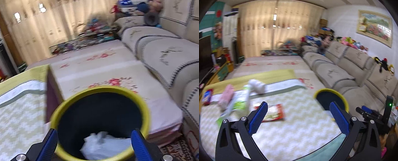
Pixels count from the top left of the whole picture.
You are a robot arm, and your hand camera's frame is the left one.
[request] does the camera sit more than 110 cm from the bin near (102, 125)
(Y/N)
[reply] N
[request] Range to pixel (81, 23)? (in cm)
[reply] 265.5 cm
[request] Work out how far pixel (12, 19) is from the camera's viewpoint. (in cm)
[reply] 225.2 cm
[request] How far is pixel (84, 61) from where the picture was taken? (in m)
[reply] 1.857 m
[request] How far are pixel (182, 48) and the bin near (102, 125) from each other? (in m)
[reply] 0.926 m
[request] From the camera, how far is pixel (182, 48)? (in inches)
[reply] 36.5 in
